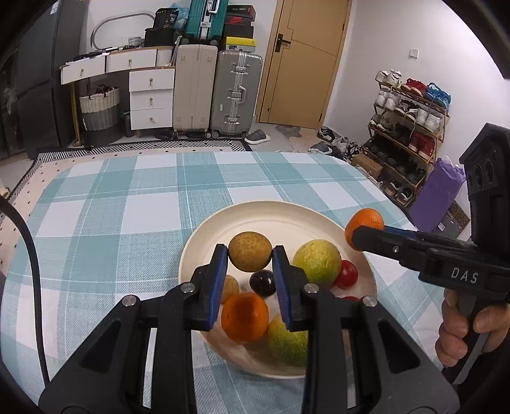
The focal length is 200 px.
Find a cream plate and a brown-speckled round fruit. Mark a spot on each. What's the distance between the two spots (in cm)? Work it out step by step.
Cream plate: pixel (204, 242), depth: about 19.1 cm
Brown-speckled round fruit: pixel (250, 252), depth: about 11.6 cm
Gap across the image: about 4.8 cm
Depth gap = 19.1 - 11.6 = 7.5 cm
Straight-line distance = sqrt(gap across the image^2 + depth gap^2) = sqrt(4.8^2 + 7.5^2) = 8.9 cm
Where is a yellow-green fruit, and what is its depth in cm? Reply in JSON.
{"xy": [316, 261], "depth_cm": 15.8}
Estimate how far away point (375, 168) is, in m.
1.323
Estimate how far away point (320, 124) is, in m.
2.360
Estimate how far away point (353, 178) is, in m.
0.410
